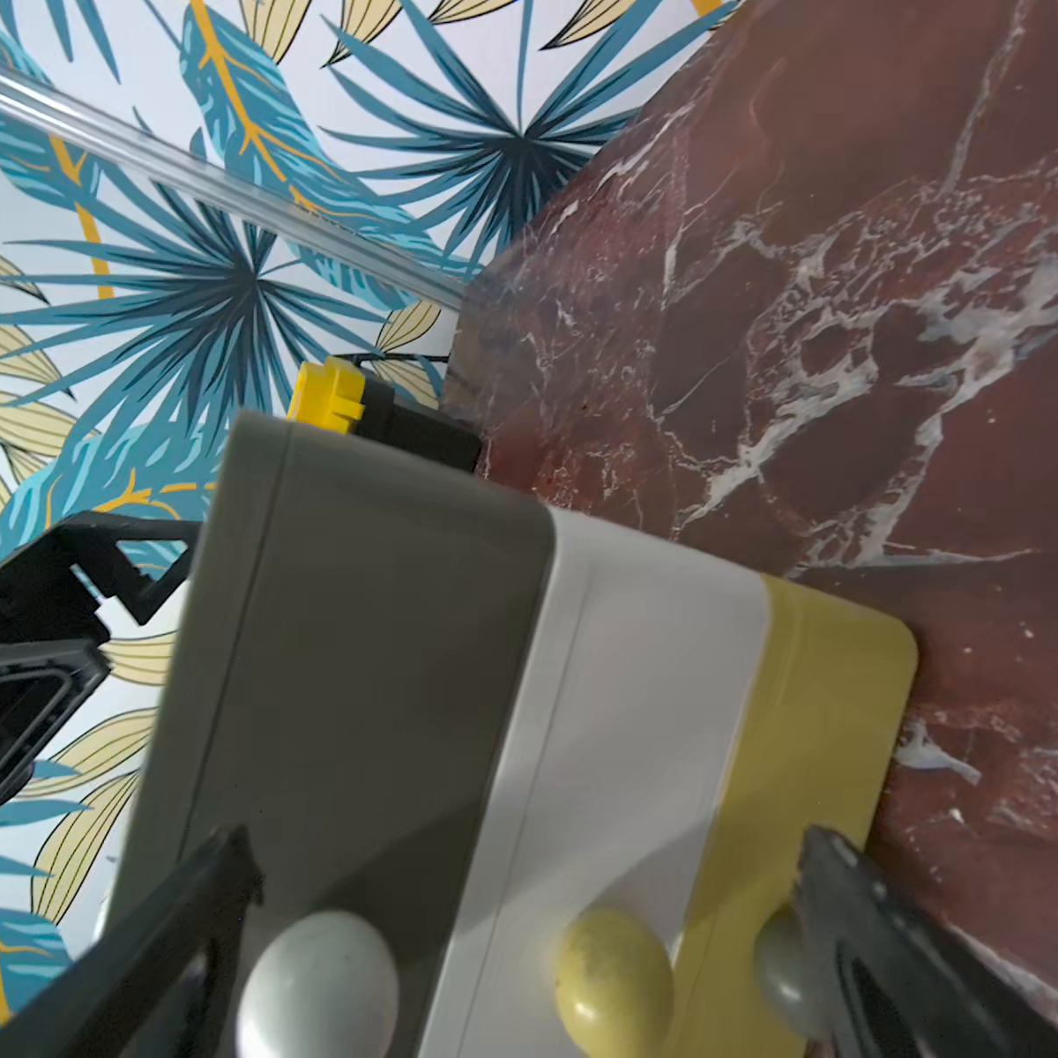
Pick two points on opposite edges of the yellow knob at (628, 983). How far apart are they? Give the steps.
Physical span ≈ 2.7 cm
Edge pixels: (555, 983), (673, 983)
Span in the image = 673 − 555 = 118 px
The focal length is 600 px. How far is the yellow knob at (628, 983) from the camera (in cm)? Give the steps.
Distance from the camera = focal length × physical span ÷ span in the image = 600 × 2.7 ÷ 118 = 13.7 cm
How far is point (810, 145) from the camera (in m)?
0.300
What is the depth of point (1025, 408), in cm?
19.0
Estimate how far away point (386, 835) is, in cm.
12.8
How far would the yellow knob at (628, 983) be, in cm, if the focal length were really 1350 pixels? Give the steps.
Distance from the camera = focal length × physical span ÷ span in the image = 1350 × 2.7 ÷ 118 = 30.9 cm
